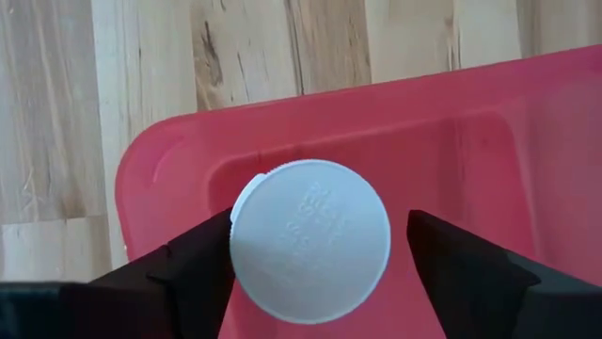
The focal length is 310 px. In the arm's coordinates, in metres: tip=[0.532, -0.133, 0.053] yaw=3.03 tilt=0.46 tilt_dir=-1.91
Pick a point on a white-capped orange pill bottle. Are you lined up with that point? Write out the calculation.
White-capped orange pill bottle: at (310, 239)
Going straight down, the gripper lands at: (331, 225)
Error right in the image ≈ -0.011 m
Error up in the image ≈ -0.002 m
Image right, in the arm's axes = (cos(yaw), sin(yaw)) = (cos(3.03), sin(3.03)) = (-0.994, 0.111)
Image up, in the arm's axes = (-sin(yaw), cos(yaw)) = (-0.111, -0.994)
Move = error right × image right + error up × image up = -0.011 × (-0.994, 0.111) + (-0.002) × (-0.111, -0.994) = (0.011, 0.001) m
Target = tip + move = (0.532, -0.133) + (0.011, 0.001) = (0.543, -0.132) m
Length of the move = √(0.011² + 0.001²) = 0.011 m
Lined up (within 0.02 m)? 0.011 < 0.02, so yes
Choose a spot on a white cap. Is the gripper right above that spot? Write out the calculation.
White cap: at (235, 221)
Going straight down, the gripper lands at: (331, 225)
Error right in the image ≈ -0.032 m
Error up in the image ≈ 0.004 m
Image right, in the arm's axes = (cos(yaw), sin(yaw)) = (cos(3.03), sin(3.03)) = (-0.994, 0.111)
Image up, in the arm's axes = (-sin(yaw), cos(yaw)) = (-0.111, -0.994)
Move = error right × image right + error up × image up = -0.032 × (-0.994, 0.111) + 0.004 × (-0.111, -0.994) = (0.031, -0.008) m
Target = tip + move = (0.532, -0.133) + (0.031, -0.008) = (0.563, -0.141) m
Length of the move = √(0.031² + (-0.008)²) = 0.032 m
Lined up (within 0.02 m)? 0.032 ≥ 0.02, so no
